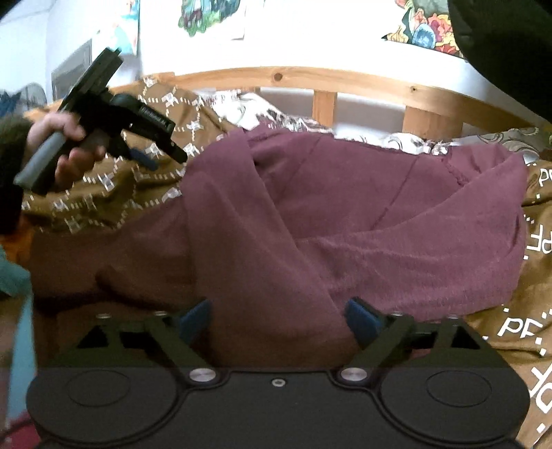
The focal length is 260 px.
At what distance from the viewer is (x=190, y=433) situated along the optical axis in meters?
0.036

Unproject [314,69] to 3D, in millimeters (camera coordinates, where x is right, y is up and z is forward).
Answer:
(67, 332, 433)

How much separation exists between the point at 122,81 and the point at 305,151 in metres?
0.952

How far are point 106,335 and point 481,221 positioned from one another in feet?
0.861

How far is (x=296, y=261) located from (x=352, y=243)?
0.059 m

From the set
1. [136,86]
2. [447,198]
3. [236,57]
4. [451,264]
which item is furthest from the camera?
[236,57]

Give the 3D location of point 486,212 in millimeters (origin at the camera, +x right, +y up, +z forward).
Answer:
(185, 21, 176)

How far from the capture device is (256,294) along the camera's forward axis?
171 millimetres

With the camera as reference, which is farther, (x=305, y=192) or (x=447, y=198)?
(x=305, y=192)

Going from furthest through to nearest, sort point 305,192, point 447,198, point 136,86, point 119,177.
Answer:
point 136,86 → point 119,177 → point 305,192 → point 447,198

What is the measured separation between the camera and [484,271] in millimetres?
151

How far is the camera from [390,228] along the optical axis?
22.6 centimetres

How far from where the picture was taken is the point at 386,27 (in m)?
0.365

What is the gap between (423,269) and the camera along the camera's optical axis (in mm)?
181

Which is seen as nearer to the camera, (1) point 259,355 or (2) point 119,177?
(1) point 259,355

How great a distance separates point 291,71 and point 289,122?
0.116 meters

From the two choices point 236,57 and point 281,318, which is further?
point 236,57

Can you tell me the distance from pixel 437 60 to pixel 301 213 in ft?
1.472

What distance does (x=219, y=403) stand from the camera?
45mm

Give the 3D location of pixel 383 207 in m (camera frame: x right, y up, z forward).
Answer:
(0.105, 0.030, 0.247)

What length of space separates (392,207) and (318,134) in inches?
6.15

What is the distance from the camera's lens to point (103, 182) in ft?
1.110

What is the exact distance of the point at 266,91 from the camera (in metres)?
0.515
